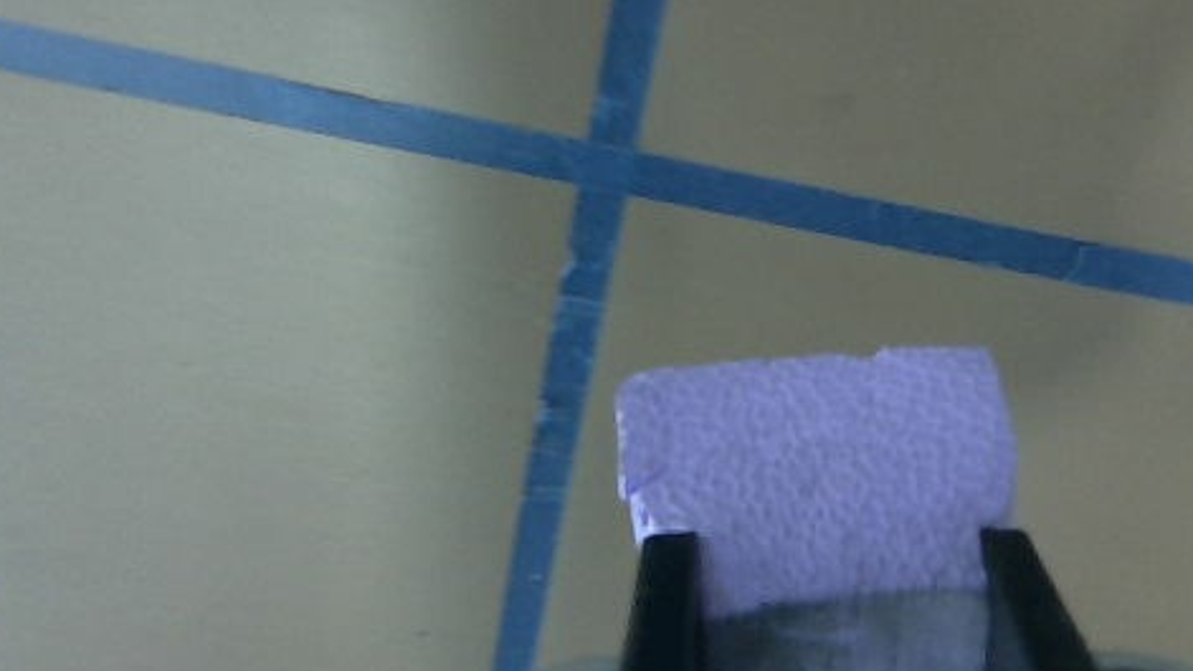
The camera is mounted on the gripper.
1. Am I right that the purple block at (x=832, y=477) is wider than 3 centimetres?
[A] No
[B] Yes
[B]
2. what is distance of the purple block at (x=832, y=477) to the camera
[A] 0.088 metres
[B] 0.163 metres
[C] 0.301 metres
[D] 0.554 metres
[B]
